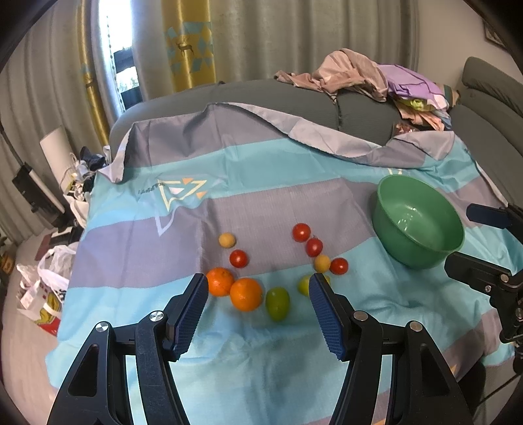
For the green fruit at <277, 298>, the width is 3.1 centimeters.
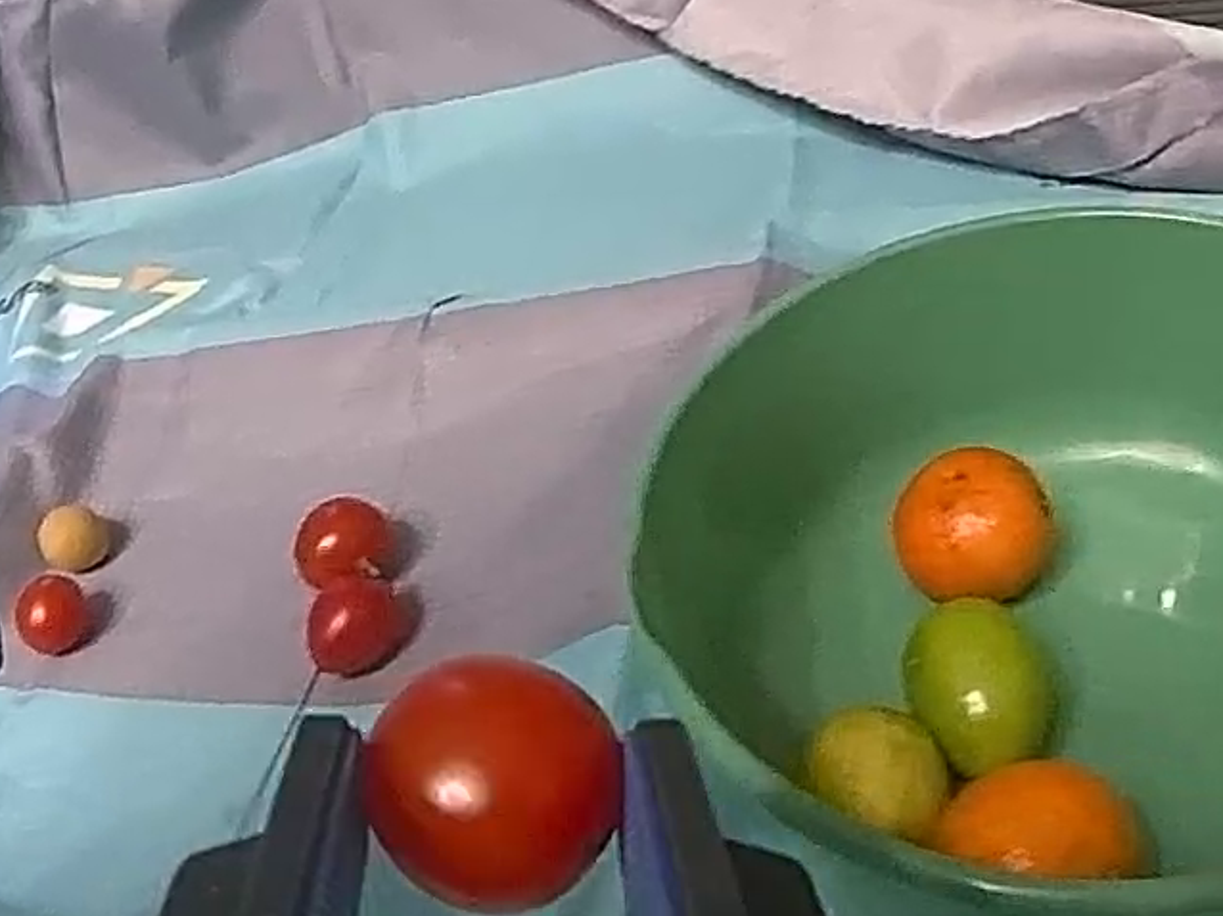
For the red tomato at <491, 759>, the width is 2.6 centimeters.
